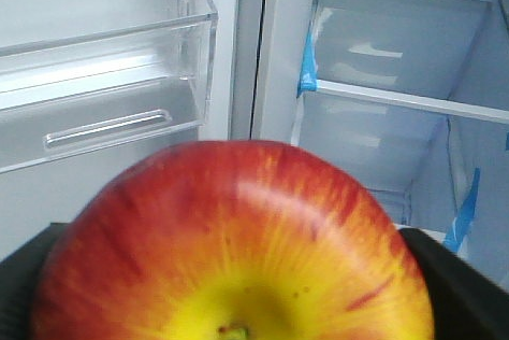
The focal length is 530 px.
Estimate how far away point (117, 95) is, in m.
0.34
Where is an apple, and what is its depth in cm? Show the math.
Position in the image: (233, 274)
Edges: (42, 273), (420, 273)
Size in the image = 420 - 42 = 378 px
True size ≈ 6.5 cm
Depth = focal length · true size / size in the image = 530 · 6.5 / 378 = 9.1 cm
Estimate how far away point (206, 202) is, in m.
0.09
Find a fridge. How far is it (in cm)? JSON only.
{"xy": [391, 32], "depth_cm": 91.9}
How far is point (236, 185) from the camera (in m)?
0.09
